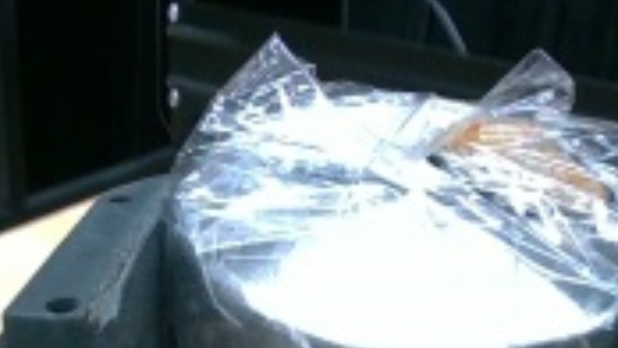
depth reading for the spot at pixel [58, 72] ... 4.9 ft
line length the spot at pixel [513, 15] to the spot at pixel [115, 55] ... 3.7 ft
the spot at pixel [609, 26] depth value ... 6.6 ft
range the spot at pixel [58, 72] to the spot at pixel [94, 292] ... 5.0 ft
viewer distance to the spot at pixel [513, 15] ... 7.0 ft
